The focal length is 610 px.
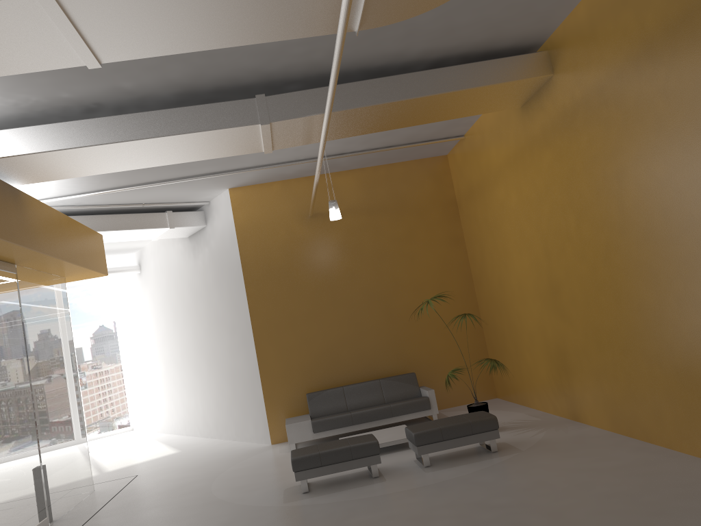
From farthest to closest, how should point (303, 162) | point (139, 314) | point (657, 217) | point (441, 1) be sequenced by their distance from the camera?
point (139, 314) > point (303, 162) > point (657, 217) > point (441, 1)

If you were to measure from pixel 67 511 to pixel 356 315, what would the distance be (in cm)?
525

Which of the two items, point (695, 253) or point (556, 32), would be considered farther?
point (556, 32)

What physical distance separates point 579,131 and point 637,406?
2.96 m

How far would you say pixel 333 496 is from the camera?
21.1 ft

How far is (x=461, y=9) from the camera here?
5.81m

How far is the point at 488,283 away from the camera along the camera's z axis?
1021cm

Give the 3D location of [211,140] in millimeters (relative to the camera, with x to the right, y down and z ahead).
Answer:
(-1529, -1355, 6695)

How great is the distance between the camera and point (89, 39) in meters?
4.39

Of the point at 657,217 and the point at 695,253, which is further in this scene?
the point at 657,217

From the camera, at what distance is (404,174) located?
11.1m

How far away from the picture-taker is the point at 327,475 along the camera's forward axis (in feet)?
24.3

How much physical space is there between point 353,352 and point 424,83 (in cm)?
534

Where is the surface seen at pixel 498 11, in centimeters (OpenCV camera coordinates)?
(146, -248, 599)

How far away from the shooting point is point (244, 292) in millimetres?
10601

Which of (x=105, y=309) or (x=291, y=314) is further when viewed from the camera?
(x=105, y=309)

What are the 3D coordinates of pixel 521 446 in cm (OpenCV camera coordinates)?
(198, 213, 705)

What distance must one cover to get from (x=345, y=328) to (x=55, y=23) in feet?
24.2

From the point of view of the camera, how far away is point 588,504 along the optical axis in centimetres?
484

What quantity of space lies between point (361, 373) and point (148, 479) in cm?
379

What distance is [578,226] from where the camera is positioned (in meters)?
6.90

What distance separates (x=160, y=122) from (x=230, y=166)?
3.08 metres

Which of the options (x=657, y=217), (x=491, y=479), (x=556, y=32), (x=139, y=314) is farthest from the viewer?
(x=139, y=314)
